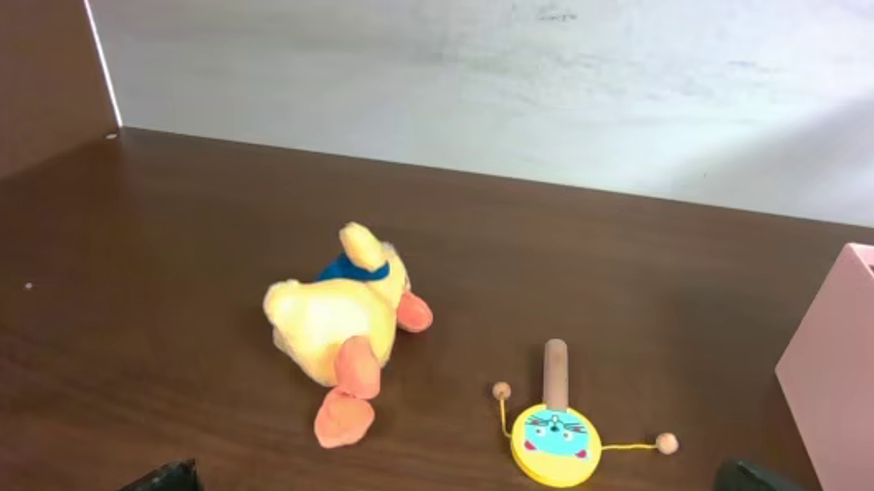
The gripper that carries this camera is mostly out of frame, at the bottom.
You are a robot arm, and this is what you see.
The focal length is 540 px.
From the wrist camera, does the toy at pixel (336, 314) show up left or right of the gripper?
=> Left
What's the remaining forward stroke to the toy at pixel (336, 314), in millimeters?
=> Roughly 199 mm
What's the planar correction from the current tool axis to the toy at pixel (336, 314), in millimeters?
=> 71 mm to the left, 70 mm down
